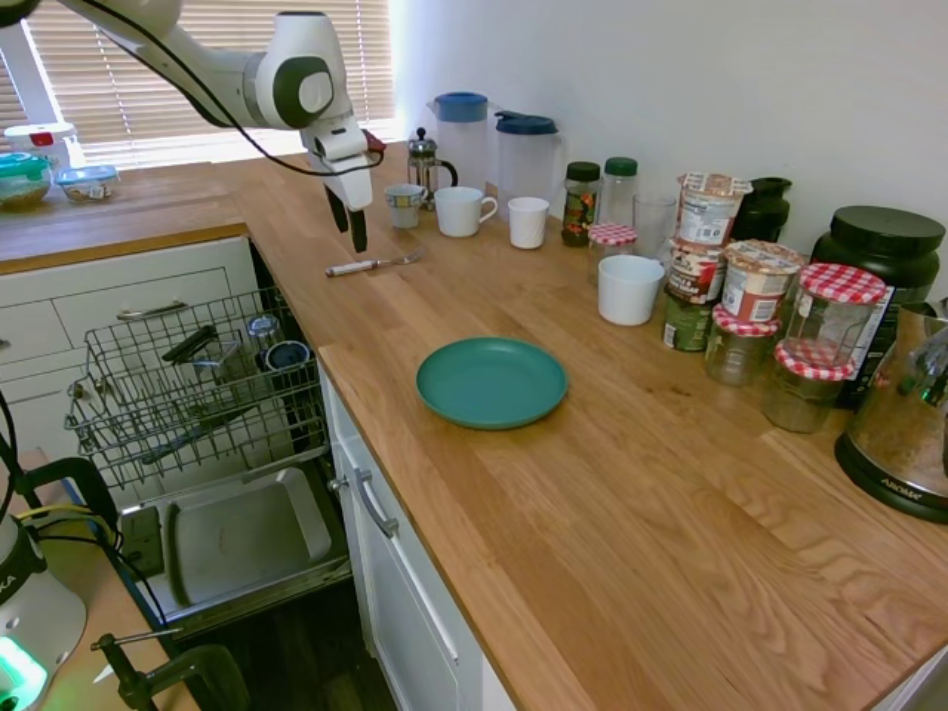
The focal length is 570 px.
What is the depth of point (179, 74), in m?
0.706
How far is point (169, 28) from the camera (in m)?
0.565
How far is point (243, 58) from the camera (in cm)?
73.5
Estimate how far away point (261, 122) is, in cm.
75.6
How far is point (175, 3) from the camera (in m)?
0.549
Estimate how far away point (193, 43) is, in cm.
71.5
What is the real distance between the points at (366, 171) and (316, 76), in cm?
14.3
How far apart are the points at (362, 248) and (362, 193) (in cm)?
12.8
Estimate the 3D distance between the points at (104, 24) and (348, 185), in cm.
35.1
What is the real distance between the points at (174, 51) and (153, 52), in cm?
3.8
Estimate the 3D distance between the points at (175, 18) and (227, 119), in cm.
21.6
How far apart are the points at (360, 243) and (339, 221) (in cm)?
9.0
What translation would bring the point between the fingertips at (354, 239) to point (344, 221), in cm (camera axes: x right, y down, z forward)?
-2.2, -3.5, 1.6
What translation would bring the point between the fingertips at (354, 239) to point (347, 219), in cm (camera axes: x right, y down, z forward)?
-1.7, -3.8, 1.7
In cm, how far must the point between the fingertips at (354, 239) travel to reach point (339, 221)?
4.6
